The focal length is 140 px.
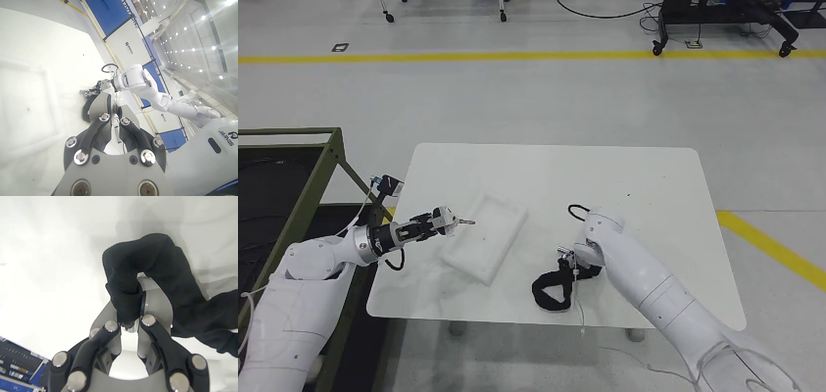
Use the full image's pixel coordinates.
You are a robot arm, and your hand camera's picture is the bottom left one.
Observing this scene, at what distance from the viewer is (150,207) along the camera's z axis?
0.382ft

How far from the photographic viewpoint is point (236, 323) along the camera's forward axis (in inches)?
5.33

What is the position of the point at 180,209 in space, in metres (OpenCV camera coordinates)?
(0.054, -0.072, 0.112)

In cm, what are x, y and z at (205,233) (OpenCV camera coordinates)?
(7.9, -5.5, 11.8)

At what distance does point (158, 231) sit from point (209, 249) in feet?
0.168

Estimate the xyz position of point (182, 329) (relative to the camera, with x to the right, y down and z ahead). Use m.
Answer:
(0.074, 0.039, 0.155)

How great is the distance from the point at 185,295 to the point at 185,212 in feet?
0.250

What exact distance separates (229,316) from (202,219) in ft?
0.326

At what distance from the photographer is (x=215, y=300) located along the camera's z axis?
13.9 cm

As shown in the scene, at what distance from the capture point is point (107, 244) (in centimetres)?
14.2

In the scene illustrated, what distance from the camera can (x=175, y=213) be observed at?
0.114 m

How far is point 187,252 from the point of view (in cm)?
12.9

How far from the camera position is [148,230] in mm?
126

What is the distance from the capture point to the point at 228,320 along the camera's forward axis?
0.137 metres

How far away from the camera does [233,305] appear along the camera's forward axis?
133 mm
